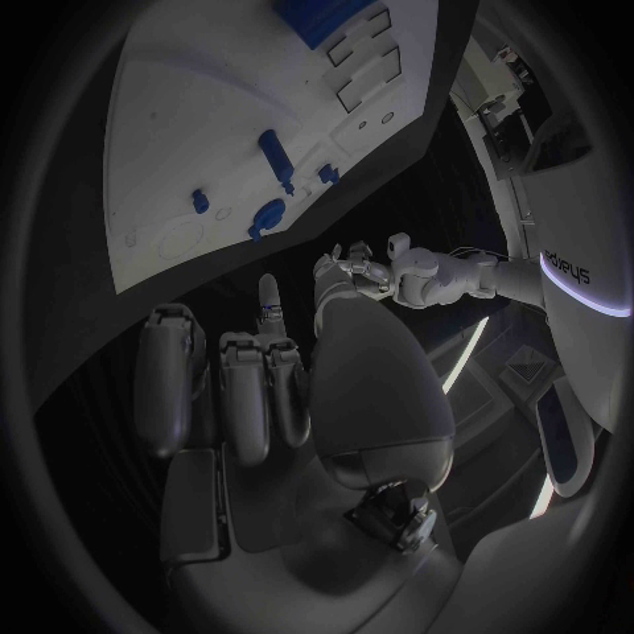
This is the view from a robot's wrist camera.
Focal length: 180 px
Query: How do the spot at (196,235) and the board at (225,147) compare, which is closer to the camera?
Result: the board at (225,147)
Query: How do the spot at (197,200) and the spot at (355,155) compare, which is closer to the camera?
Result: the spot at (197,200)
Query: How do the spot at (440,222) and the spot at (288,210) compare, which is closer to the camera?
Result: the spot at (288,210)
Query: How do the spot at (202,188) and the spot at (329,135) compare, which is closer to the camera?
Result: the spot at (202,188)
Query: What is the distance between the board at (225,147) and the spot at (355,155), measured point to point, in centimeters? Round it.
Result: 25 centimetres
